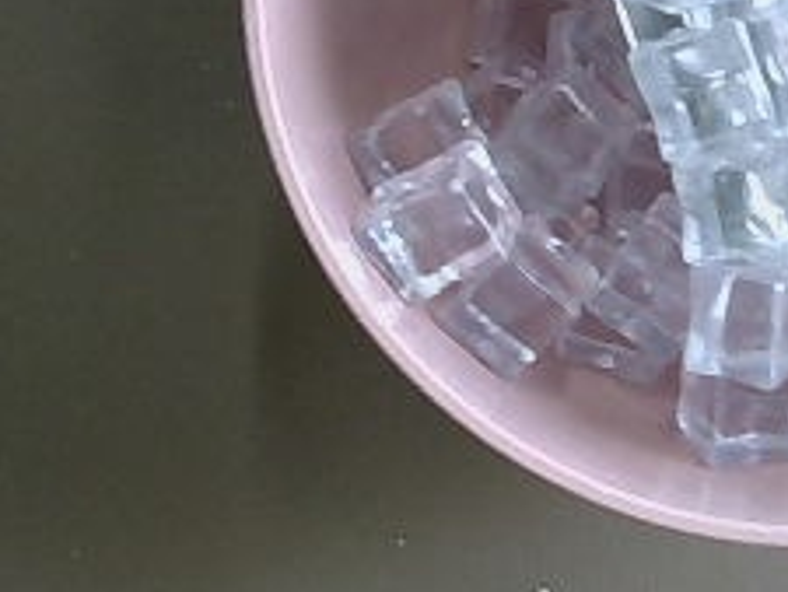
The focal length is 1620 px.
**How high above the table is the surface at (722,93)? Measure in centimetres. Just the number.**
8.6

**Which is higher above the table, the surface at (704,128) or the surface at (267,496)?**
surface at (704,128)

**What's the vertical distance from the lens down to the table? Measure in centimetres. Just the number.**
37.1

